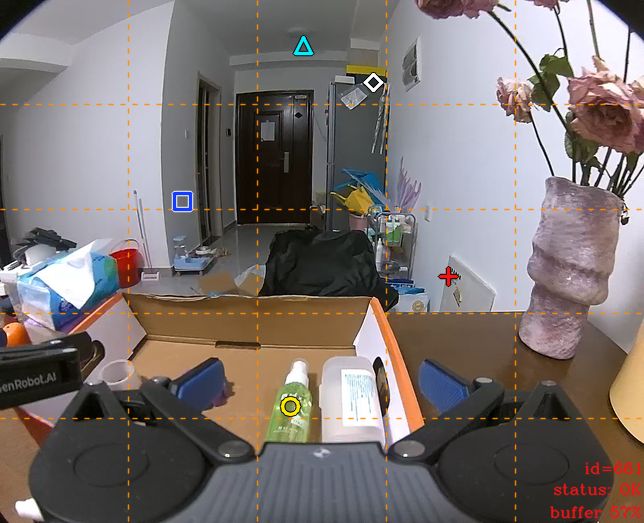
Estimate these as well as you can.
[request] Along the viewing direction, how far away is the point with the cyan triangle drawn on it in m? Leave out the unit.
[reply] 3.11
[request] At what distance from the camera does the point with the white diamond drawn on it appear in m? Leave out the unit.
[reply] 2.36
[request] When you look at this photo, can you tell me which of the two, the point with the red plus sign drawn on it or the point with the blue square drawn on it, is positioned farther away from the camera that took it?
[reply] point with the blue square drawn on it
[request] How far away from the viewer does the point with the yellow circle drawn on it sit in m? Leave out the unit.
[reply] 0.23
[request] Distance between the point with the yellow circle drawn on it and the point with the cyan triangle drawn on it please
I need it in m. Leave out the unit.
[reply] 4.53
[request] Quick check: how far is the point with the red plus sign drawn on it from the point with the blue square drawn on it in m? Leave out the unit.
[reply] 2.58
